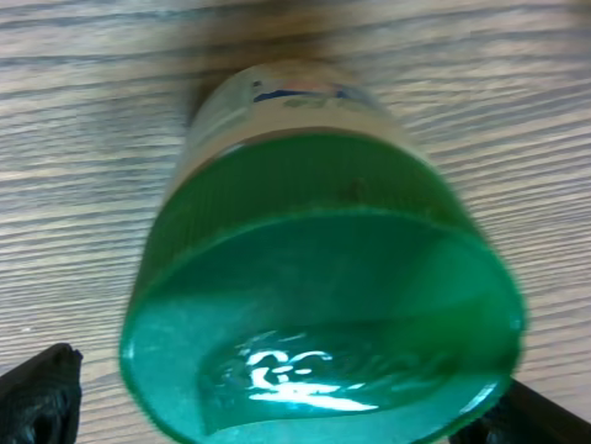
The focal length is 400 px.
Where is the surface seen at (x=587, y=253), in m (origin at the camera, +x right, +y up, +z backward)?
(0.121, -0.013, -0.172)

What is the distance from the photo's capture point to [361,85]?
0.400ft

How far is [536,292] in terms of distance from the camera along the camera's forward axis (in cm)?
18.3

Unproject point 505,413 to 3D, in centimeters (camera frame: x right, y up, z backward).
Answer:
(3.7, -3.4, -7.2)

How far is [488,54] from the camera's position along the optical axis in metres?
0.123

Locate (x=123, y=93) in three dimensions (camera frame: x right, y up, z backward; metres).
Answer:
(-0.053, 0.039, -0.118)

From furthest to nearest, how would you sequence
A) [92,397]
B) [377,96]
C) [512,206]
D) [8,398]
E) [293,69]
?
1. [92,397]
2. [512,206]
3. [377,96]
4. [293,69]
5. [8,398]

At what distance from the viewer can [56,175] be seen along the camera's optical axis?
5.15 inches

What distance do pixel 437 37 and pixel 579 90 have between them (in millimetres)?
52

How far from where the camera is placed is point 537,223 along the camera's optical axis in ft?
0.528

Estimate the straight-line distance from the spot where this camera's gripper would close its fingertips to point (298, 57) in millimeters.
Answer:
87

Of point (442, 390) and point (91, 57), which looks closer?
point (442, 390)

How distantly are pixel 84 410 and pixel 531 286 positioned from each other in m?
0.228

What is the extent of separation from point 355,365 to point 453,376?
0.053 ft

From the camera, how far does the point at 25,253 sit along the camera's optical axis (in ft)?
0.482

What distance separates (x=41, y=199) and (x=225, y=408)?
0.113 meters

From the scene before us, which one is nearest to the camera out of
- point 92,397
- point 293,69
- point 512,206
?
point 293,69

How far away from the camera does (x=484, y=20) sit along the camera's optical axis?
4.64 inches

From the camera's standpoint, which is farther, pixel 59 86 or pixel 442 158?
pixel 442 158

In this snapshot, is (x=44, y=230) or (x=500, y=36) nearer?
(x=500, y=36)

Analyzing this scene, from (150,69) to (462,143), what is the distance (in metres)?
0.104

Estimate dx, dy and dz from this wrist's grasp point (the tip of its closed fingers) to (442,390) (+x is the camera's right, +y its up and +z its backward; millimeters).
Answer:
(30, 7, 29)

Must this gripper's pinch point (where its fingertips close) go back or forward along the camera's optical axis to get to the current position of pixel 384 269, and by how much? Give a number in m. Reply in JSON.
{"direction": "back", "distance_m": 0.038}

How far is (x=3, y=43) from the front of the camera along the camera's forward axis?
10.7 cm

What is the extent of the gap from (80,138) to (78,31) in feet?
0.107

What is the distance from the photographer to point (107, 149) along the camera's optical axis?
0.419 feet

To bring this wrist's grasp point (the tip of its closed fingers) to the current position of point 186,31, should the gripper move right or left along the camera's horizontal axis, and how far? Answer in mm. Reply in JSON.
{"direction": "left", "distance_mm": 25}
